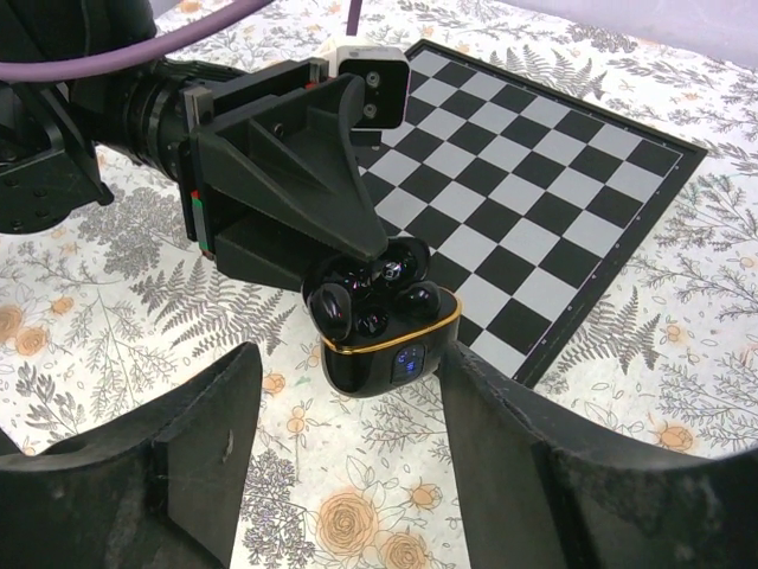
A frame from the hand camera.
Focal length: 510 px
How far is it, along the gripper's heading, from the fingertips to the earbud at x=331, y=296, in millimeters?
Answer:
24
